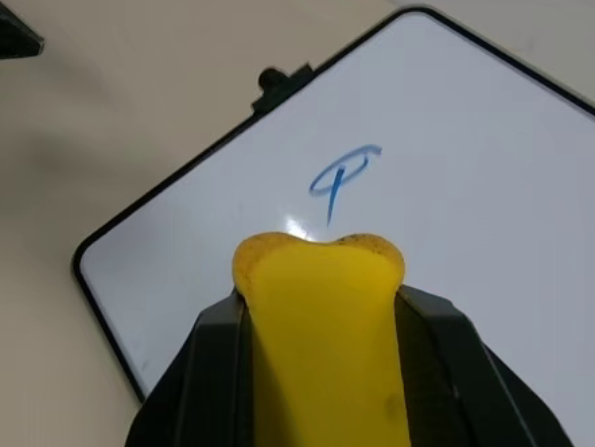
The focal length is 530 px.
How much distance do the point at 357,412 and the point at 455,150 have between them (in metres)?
0.147

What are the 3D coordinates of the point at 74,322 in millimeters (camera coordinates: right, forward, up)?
(-93, 215, -41)

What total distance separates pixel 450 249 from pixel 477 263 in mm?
10

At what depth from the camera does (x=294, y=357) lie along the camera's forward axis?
90 millimetres

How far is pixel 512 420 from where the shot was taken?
2.54 inches

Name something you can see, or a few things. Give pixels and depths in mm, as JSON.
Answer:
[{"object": "eraser", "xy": [326, 372], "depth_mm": 90}, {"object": "squiggle", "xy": [342, 175], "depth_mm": 218}]

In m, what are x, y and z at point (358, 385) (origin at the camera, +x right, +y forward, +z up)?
(0.011, 0.091, -0.028)

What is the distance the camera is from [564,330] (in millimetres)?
174

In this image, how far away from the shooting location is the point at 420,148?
0.708 feet

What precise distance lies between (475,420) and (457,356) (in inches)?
0.46

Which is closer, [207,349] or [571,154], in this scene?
[207,349]

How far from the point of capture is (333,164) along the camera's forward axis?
221 mm

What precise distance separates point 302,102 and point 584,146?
4.46 inches

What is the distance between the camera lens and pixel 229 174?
23.2 cm

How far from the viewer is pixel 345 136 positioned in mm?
227

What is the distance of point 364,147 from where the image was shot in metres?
0.222

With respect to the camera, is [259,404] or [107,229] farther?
[107,229]
